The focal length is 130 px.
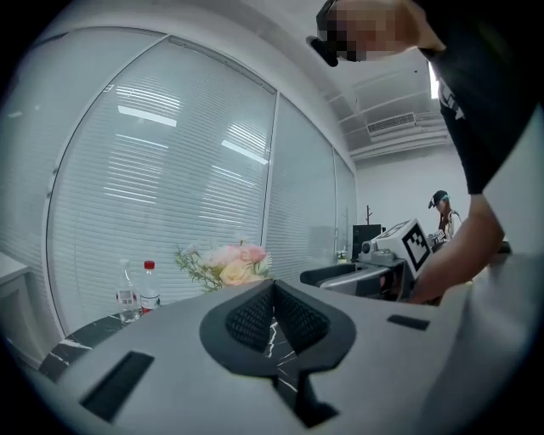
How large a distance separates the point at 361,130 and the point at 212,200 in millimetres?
2998

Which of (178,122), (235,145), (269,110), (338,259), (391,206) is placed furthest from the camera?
(391,206)

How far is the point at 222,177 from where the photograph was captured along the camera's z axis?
64.0cm

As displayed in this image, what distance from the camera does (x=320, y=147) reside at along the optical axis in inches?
53.32

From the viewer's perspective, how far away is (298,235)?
1003mm

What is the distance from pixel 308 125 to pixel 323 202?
2.903 feet

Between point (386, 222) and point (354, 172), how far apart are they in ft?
3.790

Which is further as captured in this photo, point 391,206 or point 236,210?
point 391,206

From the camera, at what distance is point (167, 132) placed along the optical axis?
44.7 cm

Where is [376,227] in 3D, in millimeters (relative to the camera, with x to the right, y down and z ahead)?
(1185, 116, 1221)

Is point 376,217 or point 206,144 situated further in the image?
point 376,217

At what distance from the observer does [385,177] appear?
2003mm

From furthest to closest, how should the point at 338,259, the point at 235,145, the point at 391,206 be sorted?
1. the point at 391,206
2. the point at 338,259
3. the point at 235,145

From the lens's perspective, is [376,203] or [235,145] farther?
[376,203]

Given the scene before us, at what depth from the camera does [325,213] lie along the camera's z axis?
1.311 metres

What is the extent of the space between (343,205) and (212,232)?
1757 millimetres

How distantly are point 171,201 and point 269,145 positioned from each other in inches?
28.38

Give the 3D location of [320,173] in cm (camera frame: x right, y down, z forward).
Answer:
(52.4, -47.2, 130.4)

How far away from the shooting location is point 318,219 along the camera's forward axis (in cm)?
121.1

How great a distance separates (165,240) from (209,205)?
0.262m

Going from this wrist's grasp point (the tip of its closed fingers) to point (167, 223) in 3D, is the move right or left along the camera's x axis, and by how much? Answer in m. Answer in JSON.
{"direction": "left", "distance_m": 0.470}

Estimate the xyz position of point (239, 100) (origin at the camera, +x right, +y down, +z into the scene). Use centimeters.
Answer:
(-23.2, -81.5, 69.8)

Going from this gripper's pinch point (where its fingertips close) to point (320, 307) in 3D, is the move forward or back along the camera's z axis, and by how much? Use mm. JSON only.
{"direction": "back", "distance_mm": 45}

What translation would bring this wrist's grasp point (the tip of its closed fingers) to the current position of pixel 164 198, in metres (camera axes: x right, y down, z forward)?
(-0.482, -0.136, 0.353)

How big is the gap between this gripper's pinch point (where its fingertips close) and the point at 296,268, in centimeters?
95.1

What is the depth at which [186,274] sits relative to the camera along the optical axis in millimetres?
510

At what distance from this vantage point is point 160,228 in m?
0.449
